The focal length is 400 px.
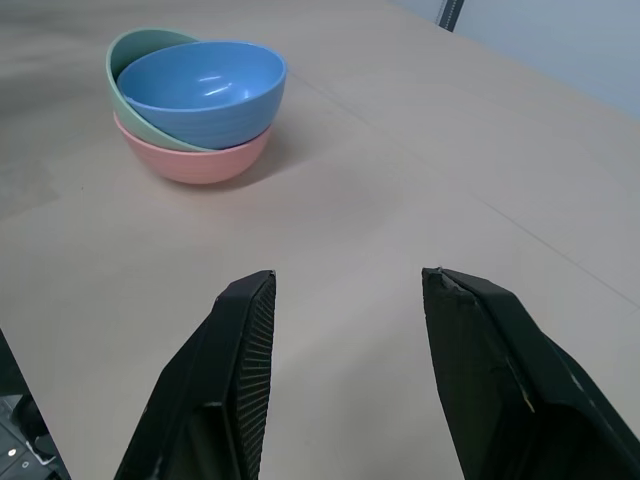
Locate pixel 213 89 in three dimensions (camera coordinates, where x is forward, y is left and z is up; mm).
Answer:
(372, 95, 143)

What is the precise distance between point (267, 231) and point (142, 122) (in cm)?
12.2

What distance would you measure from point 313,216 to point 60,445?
0.23 meters

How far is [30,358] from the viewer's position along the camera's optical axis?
23.7 centimetres

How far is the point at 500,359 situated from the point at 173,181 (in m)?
0.33

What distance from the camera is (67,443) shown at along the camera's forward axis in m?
0.21

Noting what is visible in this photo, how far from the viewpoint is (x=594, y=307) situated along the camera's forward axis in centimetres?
31.4

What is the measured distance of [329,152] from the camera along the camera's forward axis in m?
0.41

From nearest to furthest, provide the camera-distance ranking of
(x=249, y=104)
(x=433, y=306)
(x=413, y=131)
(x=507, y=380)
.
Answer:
1. (x=507, y=380)
2. (x=433, y=306)
3. (x=249, y=104)
4. (x=413, y=131)

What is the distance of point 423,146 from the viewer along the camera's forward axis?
1.461 ft

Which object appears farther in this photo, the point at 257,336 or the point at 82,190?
the point at 82,190

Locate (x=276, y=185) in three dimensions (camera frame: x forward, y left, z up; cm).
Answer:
(36.4, 3.4, 5.0)

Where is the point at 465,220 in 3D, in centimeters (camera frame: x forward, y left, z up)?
(36.7, -14.1, 1.8)

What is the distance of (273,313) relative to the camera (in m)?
0.10

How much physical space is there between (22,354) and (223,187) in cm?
18.9

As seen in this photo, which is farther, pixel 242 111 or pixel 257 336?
pixel 242 111

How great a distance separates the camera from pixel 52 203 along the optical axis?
1.046ft

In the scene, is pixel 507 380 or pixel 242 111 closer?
pixel 507 380

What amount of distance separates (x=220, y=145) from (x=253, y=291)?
24.4cm

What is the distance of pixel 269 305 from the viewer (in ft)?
0.30

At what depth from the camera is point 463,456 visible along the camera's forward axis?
2.98 inches

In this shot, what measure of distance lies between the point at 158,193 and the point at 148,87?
0.09m

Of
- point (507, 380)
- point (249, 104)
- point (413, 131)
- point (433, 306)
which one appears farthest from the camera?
point (413, 131)
